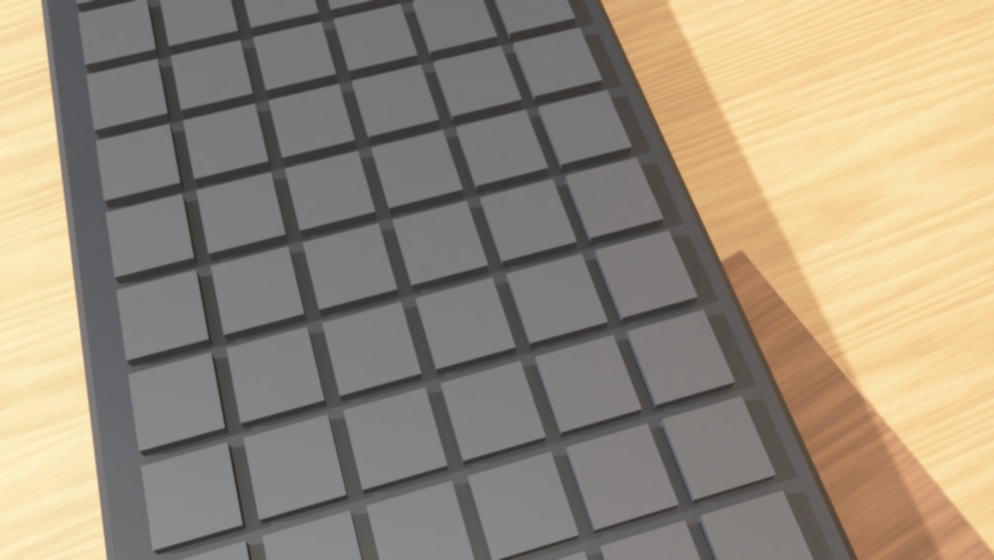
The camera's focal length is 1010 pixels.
**what depth is the point at (600, 398) at**
Approximately 19.2 cm

**Need depth of the point at (370, 539) from the camera.**
Approximately 18.2 cm

**Depth estimate for the point at (603, 286), please.**
Approximately 20.6 cm

**I need to know: is the point at (732, 276) over 40 cm from the camera? (Y/N)**
N

**What's the depth of the point at (248, 320) in this frame?**
Approximately 19.9 cm

